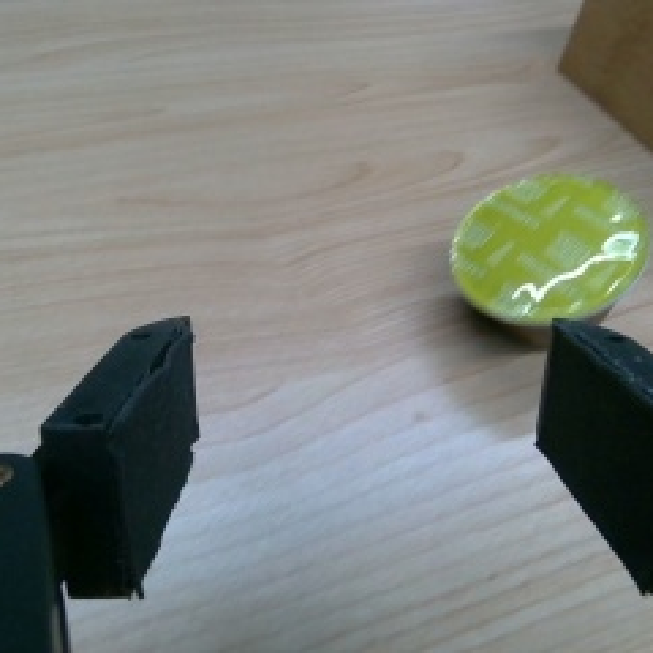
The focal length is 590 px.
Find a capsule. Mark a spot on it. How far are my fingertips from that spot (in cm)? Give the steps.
Where the fingertips would meet: at (363, 366), depth: about 11.4 cm
Capsule: at (550, 251), depth: about 16.9 cm
Forward = object depth - fingertip depth = 16.9 - 11.4 = 5.5 cm
Right of the fingertips: about 5.9 cm
Down from the fingertips: about -2.9 cm
Straight-line distance = sqrt(forward^2 + right^2 + down^2) = sqrt(5.5^2 + 5.9^2 + (-2.9)^2) = 8.6 cm
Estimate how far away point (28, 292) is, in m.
0.19
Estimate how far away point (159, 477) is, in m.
0.08
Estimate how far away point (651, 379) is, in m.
0.07
